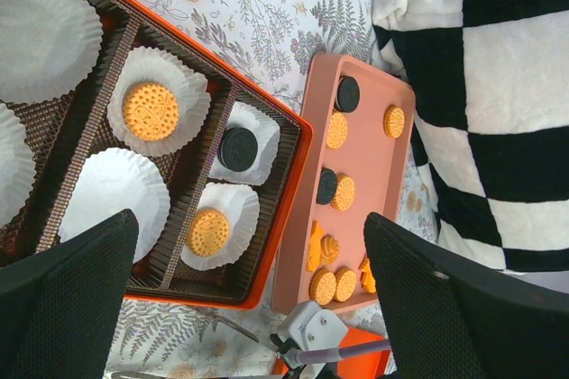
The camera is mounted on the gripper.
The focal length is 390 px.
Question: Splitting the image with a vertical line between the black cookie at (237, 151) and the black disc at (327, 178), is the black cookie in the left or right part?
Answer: Left

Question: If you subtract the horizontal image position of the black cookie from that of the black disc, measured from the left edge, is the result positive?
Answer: Yes

